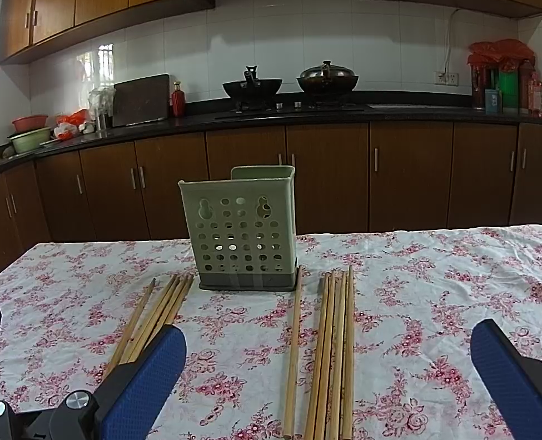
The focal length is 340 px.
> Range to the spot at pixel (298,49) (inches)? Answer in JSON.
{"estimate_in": 74.6}
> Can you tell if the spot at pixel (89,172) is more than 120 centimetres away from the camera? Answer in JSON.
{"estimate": true}
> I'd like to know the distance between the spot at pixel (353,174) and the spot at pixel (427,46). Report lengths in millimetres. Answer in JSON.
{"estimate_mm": 1068}
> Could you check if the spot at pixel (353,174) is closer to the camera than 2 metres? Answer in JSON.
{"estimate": true}
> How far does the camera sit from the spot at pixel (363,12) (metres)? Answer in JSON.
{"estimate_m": 1.770}
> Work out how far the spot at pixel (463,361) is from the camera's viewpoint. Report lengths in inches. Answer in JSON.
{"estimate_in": 10.3}
